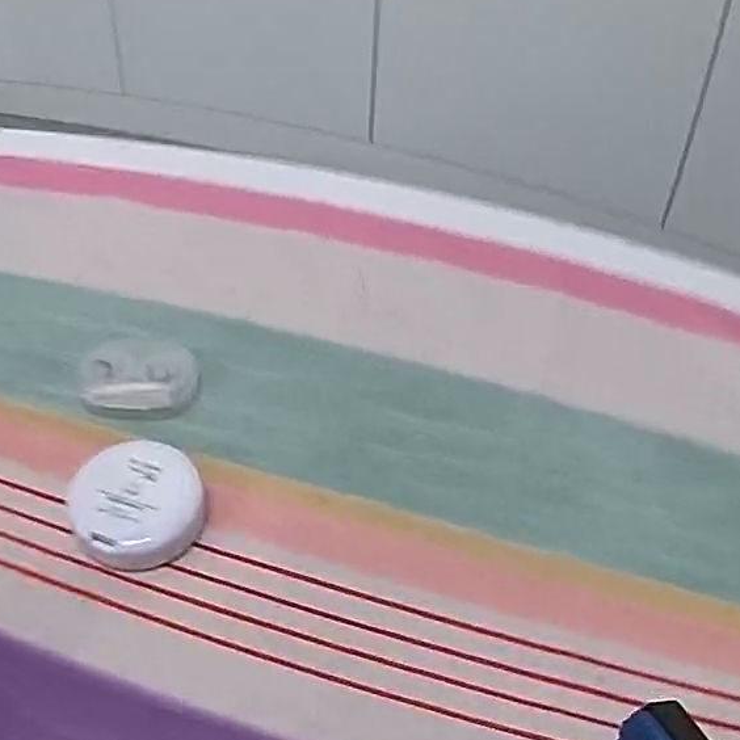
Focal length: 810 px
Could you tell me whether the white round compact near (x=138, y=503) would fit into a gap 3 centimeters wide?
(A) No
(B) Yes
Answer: (A) No
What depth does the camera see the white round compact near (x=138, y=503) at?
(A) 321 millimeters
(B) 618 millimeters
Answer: (A) 321 millimeters
